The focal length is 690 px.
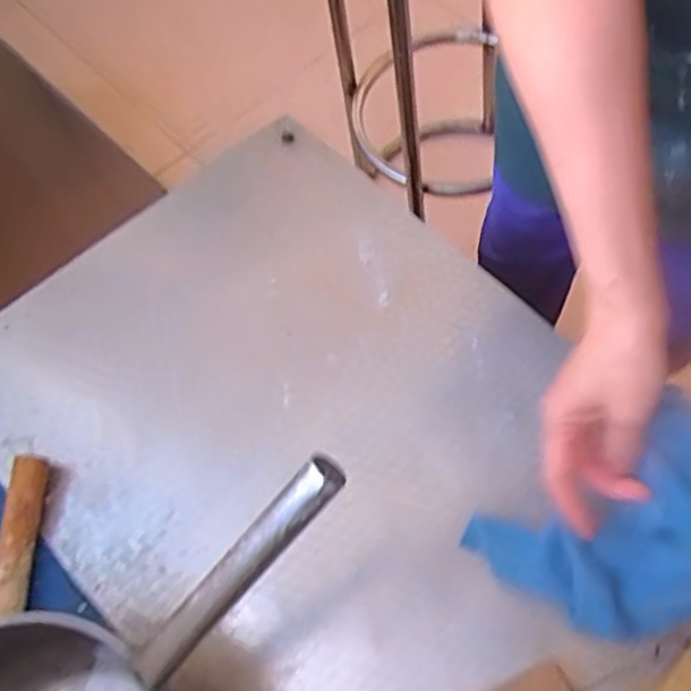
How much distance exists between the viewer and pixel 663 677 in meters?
0.383

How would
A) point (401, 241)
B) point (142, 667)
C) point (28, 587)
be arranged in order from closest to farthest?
point (142, 667), point (28, 587), point (401, 241)

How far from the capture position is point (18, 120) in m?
1.352

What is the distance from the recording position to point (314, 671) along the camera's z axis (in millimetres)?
443

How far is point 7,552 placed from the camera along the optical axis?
0.497 m

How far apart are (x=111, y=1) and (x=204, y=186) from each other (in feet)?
4.616

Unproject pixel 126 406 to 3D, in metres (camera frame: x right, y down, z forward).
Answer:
(-0.161, 0.049, 0.565)

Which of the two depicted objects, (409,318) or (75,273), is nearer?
(409,318)

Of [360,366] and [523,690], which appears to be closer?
[523,690]

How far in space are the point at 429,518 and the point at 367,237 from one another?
235mm

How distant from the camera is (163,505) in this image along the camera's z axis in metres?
0.512

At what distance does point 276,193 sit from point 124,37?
1.409m

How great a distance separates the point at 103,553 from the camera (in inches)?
19.88

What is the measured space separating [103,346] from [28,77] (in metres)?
0.963

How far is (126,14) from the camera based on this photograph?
183.8 cm

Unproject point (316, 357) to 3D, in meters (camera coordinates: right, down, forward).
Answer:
(-0.018, 0.011, 0.544)

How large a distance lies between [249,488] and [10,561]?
157 millimetres

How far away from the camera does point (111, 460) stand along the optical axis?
0.543 m

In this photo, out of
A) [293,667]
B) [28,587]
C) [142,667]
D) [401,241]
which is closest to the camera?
[142,667]

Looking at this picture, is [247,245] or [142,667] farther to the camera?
[247,245]

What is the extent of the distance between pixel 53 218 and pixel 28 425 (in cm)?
101.0

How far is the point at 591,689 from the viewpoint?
0.403m

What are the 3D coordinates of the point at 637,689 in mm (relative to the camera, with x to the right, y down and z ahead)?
(180, 213, 391)
